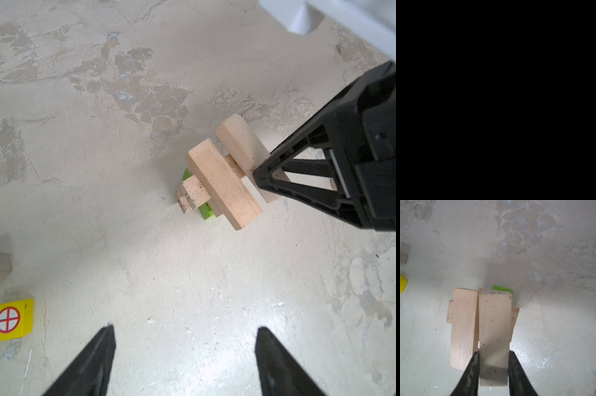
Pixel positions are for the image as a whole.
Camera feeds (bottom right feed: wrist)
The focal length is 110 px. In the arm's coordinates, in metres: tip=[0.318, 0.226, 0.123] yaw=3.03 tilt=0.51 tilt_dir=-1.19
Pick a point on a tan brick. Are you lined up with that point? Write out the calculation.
Tan brick: at (494, 335)
Going straight down, the gripper lands at: (493, 359)
Gap right in the image ≈ 0.004 m
Gap up in the image ≈ 0.023 m
Image right, in the arm's axes = (cos(yaw), sin(yaw)) = (cos(3.03), sin(3.03)) = (-0.994, 0.111)
Image up, in the arm's axes = (-sin(yaw), cos(yaw)) = (-0.111, -0.994)
Move = gap right * image right + gap up * image up = 0.004 * (-0.994, 0.111) + 0.023 * (-0.111, -0.994) = (-0.007, -0.022) m
New position = tip + move = (0.318, 0.226) + (-0.007, -0.022) = (0.311, 0.204) m
Distance to move = sqrt((-0.007)^2 + (-0.022)^2) = 0.023 m
Lined up (within 0.02 m)? 0.023 >= 0.02, so no
